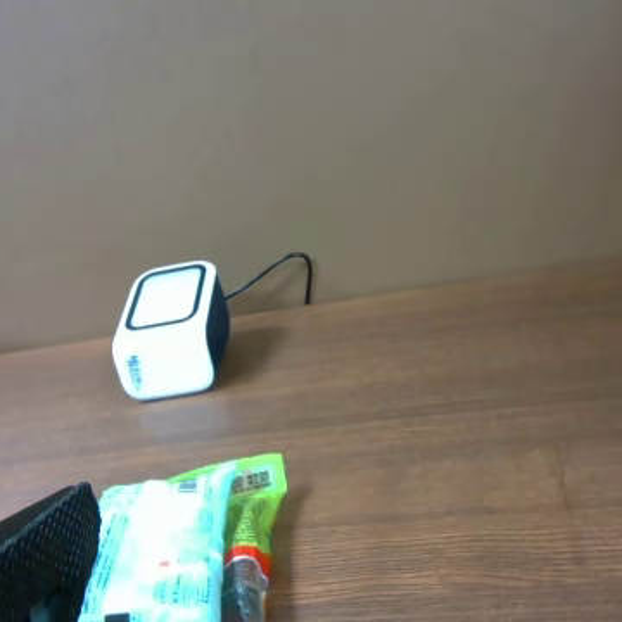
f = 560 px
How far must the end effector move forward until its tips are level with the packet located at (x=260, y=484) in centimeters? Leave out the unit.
19.8
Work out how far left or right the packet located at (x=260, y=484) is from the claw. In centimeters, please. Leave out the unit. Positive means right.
-6.8
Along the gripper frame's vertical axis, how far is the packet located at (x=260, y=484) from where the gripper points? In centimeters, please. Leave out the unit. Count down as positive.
17.2
